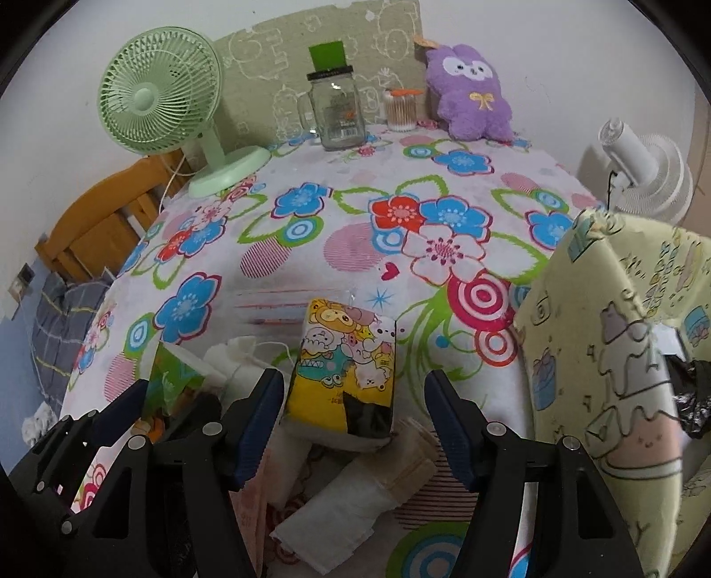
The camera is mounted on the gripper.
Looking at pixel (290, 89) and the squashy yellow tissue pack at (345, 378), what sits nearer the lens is the squashy yellow tissue pack at (345, 378).
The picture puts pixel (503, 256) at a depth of 20 centimetres.
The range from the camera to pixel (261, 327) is 19 centimetres.
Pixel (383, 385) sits 12 centimetres from the camera.
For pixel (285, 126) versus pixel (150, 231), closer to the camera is pixel (150, 231).
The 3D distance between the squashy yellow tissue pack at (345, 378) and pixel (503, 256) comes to 16 centimetres.
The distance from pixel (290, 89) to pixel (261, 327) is 49 centimetres.
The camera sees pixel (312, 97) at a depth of 32 centimetres.
